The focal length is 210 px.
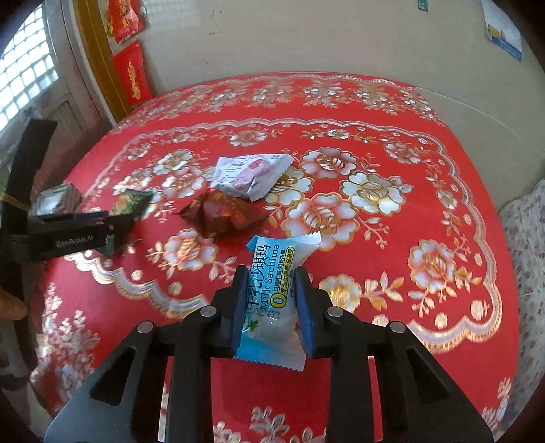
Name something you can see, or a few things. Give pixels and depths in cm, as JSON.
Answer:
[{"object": "white-pink packet", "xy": [250, 172], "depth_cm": 18.2}, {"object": "light blue Milk Sachima packet", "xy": [273, 300], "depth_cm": 10.3}]

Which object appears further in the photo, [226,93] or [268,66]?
[268,66]

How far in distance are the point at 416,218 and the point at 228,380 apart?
0.195 meters

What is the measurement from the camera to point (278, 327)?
99 mm

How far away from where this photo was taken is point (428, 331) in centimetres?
10.0

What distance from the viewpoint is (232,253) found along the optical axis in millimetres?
161

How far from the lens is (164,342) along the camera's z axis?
0.206 ft

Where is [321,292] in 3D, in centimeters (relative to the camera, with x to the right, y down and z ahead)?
(2.4, 3.2, 9.2)

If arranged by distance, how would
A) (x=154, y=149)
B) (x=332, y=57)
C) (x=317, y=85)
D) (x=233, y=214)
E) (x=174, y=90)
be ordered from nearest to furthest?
1. (x=233, y=214)
2. (x=154, y=149)
3. (x=317, y=85)
4. (x=332, y=57)
5. (x=174, y=90)

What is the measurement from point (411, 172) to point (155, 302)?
0.906 ft

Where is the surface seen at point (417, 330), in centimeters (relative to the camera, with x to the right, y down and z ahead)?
(10.1, 7.3, 10.3)

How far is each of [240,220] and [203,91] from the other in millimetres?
469

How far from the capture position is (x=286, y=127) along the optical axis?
0.264 metres

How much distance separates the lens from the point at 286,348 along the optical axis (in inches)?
3.92

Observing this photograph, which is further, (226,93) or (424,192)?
(226,93)

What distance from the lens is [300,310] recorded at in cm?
8.8

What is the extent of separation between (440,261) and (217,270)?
0.593 ft

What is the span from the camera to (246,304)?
0.104 meters
